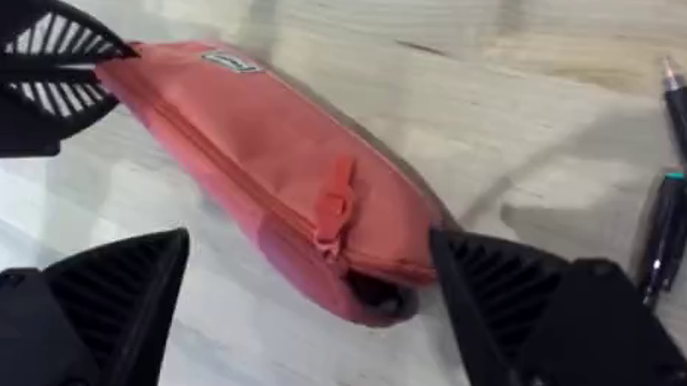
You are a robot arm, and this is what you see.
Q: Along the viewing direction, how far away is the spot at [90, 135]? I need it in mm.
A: approximately 418 millimeters
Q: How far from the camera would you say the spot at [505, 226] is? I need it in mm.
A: approximately 298 millimeters
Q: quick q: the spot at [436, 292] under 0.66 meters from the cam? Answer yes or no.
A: yes
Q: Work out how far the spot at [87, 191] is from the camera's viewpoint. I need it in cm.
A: approximately 42.0 centimeters
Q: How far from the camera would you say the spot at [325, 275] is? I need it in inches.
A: approximately 9.7 inches
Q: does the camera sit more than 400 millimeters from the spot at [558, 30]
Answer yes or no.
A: no
